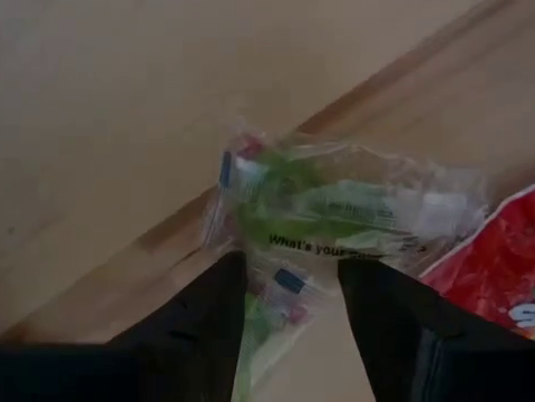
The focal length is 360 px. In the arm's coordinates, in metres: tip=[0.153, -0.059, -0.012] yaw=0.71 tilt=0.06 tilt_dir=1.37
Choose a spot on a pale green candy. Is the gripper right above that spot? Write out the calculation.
Pale green candy: pixel (344, 207)
Spot straight below the gripper: (290, 267)
Gap right in the image ≈ 0.013 m
Gap up in the image ≈ 0.022 m
Image right, in the arm's axes = (cos(yaw), sin(yaw)) = (cos(0.71), sin(0.71)) = (0.758, 0.652)
Image up, in the arm's axes = (-sin(yaw), cos(yaw)) = (-0.652, 0.758)
Move = gap right × image right + gap up × image up = 0.013 × (0.758, 0.652) + 0.022 × (-0.652, 0.758) = (-0.004, 0.025) m
New position = tip + move = (0.153, -0.059) + (-0.004, 0.025) = (0.149, -0.034) m
Length of the move = √((-0.004)² + 0.025²) = 0.025 m
Lined up (within 0.02 m)? 0.025 ≥ 0.02, so no
